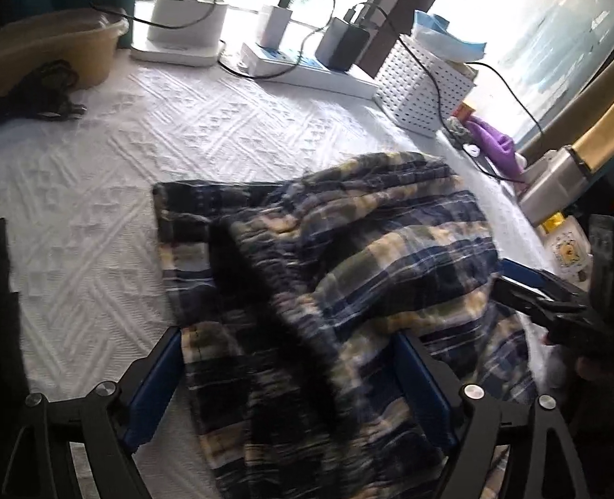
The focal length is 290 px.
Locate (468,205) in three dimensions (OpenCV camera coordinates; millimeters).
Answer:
(126, -34, 195)

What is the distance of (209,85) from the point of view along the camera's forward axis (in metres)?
0.229

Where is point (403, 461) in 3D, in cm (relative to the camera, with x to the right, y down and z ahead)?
(4.1, 8.5, 8.8)

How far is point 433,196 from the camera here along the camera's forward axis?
6.72 inches

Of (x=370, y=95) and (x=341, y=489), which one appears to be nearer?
(x=341, y=489)

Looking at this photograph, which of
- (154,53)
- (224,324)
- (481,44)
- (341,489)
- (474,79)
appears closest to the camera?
(341,489)

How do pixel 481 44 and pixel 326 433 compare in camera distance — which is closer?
pixel 326 433

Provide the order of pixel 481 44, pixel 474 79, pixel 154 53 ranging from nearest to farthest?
pixel 154 53 < pixel 481 44 < pixel 474 79

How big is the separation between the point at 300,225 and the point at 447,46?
1.080ft

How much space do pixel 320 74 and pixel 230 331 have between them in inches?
12.10

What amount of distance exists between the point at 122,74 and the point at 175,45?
0.257 ft

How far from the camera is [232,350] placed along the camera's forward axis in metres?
0.110

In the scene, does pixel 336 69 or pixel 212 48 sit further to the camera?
pixel 336 69

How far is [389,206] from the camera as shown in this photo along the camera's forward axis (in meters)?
0.137

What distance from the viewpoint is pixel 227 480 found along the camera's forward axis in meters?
0.081

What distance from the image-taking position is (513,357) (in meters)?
0.168

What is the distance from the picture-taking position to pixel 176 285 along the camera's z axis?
0.116 m

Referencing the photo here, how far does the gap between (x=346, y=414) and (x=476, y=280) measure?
99mm

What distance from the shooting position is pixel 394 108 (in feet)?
1.114

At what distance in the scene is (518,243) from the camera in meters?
0.334

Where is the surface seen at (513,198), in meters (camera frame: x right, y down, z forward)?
(0.385, -0.095, 0.424)

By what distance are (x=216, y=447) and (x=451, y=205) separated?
0.635 feet

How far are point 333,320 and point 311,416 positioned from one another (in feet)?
0.132
